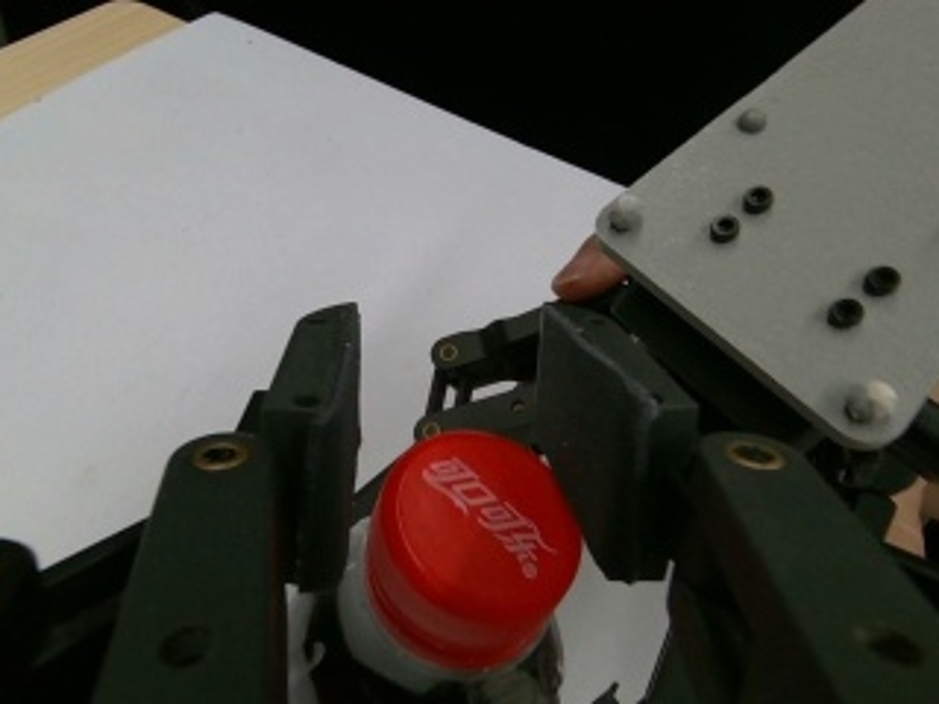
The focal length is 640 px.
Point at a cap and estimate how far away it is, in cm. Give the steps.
Position in the image: (473, 541)
Edges: (379, 505), (563, 597)
Size in the image = √((563 - 379)² + (597 - 505)²) = 206 px
Actual size ≈ 3.2 cm
Depth = focal length × actual size / size in the image = 640 × 3.2 / 206 = 9.9 cm
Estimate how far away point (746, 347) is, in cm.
10.4
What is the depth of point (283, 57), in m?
0.500
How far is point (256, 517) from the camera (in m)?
0.064
